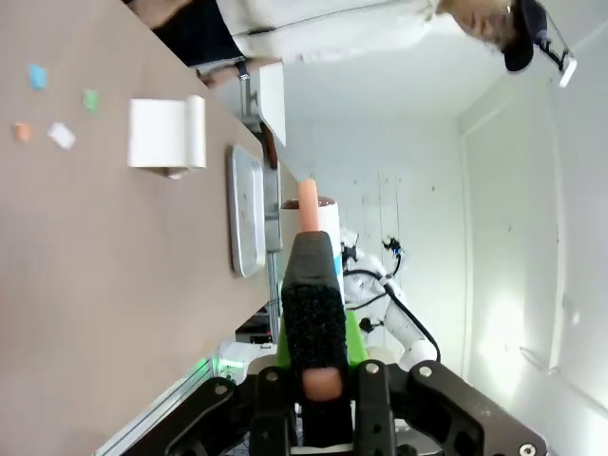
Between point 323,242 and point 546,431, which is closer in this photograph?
point 323,242

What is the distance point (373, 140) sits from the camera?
415.1 cm

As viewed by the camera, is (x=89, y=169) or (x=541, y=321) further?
(x=541, y=321)

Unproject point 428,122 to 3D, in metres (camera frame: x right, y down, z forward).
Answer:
(1.480, -1.554, 3.945)

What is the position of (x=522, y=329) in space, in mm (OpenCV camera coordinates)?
(1823, 717, 2525)

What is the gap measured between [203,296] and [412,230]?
3763mm

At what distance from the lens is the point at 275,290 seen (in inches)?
92.91

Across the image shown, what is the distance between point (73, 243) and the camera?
31.9 cm

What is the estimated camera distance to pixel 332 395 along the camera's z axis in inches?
4.31

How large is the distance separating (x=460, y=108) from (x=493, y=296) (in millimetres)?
2088

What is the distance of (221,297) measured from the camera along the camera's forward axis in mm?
801

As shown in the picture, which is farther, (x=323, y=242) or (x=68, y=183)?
(x=68, y=183)

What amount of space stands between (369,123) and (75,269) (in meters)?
4.247

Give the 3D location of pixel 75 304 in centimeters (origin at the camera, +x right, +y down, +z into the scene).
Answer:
(-26.0, 6.5, 31.6)

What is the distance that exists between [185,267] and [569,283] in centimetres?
233.8

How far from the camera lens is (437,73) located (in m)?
2.697

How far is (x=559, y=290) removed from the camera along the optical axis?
77.71 inches

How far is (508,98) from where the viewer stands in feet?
8.207

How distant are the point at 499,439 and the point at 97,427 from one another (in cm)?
42.4

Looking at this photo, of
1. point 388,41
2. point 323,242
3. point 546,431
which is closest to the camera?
point 323,242

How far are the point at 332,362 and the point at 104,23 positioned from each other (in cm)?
48.9

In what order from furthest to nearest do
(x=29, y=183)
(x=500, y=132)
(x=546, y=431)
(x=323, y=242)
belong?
1. (x=500, y=132)
2. (x=546, y=431)
3. (x=29, y=183)
4. (x=323, y=242)

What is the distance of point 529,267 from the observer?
2429 millimetres
